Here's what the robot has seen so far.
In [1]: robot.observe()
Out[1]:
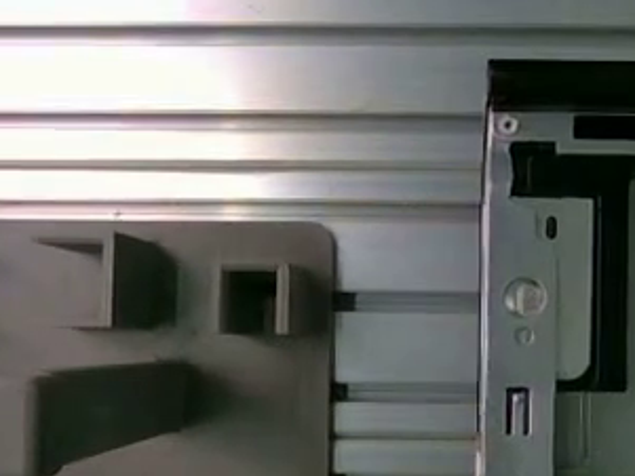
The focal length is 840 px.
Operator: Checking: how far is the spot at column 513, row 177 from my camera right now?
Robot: 7.7 in
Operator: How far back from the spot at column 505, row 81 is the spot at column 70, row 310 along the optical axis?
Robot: 7.5 in
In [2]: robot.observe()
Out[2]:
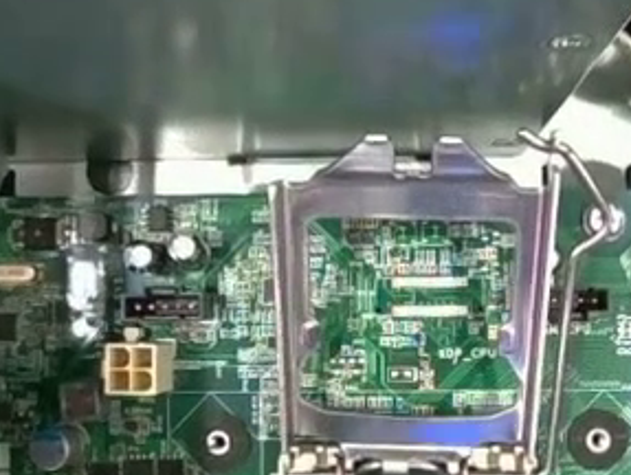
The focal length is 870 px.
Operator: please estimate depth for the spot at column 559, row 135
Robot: 7.1 in
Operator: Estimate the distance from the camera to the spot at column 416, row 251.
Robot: 6.8 in
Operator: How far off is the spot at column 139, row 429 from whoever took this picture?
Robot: 6.8 in
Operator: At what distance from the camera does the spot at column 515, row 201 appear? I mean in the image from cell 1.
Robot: 7.6 in
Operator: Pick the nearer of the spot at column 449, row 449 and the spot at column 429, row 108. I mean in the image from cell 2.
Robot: the spot at column 429, row 108
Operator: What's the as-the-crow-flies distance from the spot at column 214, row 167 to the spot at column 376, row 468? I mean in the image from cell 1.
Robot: 6.0 in
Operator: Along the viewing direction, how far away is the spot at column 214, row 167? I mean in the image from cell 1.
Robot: 15.3 in
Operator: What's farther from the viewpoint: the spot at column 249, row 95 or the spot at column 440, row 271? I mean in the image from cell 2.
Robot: the spot at column 440, row 271
